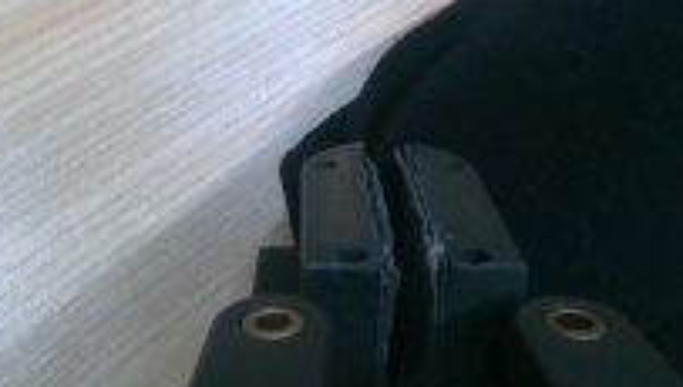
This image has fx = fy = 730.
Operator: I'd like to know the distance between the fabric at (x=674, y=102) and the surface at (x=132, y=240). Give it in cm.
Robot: 11.5 cm
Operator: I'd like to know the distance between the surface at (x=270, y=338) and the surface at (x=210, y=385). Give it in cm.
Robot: 0.9 cm
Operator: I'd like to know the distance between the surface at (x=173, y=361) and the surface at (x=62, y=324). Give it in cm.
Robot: 1.9 cm
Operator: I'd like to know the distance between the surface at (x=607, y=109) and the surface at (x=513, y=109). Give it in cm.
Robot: 2.3 cm
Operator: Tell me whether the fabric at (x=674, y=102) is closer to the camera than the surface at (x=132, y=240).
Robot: No
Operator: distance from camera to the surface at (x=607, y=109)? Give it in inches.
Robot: 5.9 in
